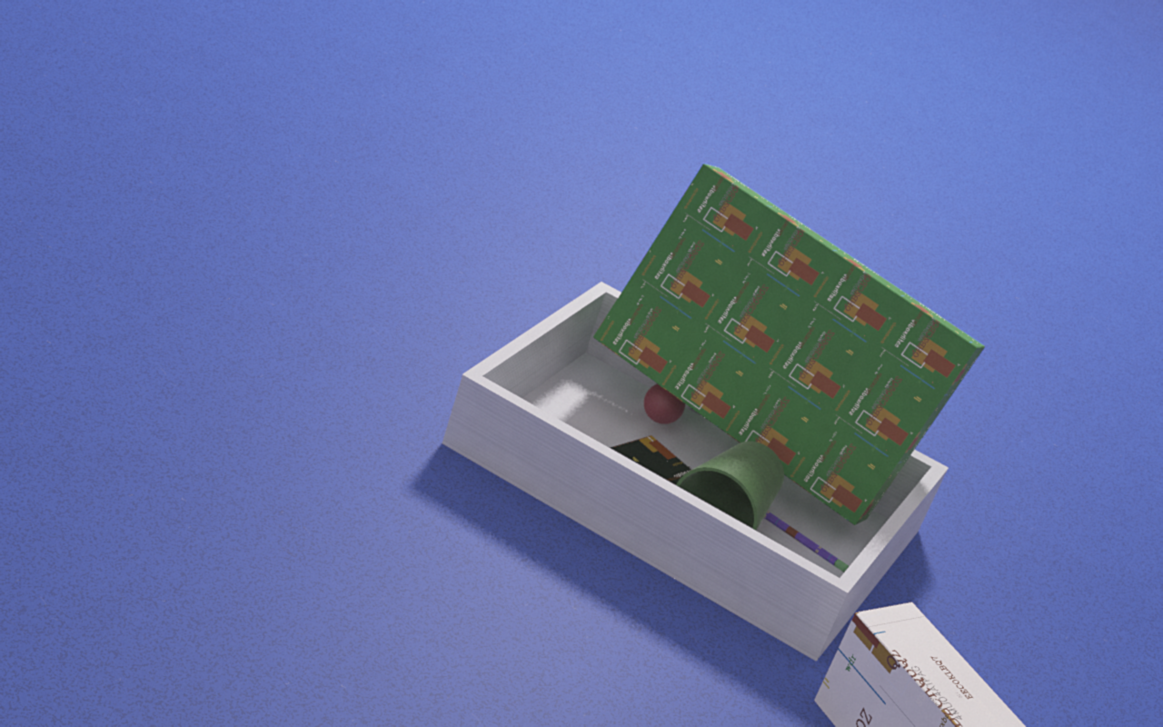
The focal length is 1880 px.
What is the distance between the camera and the surface at x=459, y=414?
[a] 3.5 m [b] 1.7 m [c] 0.8 m
b
depth of the cup @ x=747, y=471
[a] 0.7 m [b] 1.0 m [c] 0.4 m [d] 1.6 m
d
What's the depth to the surface at x=579, y=387?
[a] 1.8 m [b] 2.9 m
a
depth from camera for the pencil @ x=806, y=542
[a] 1.7 m [b] 3.0 m
a
